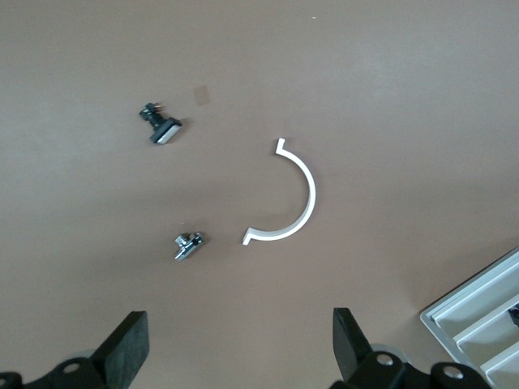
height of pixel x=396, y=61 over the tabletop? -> About 0.0 in
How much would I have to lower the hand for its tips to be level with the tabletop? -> About 15.4 in
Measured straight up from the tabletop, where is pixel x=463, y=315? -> About 1.3 in
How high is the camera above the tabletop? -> About 21.2 in
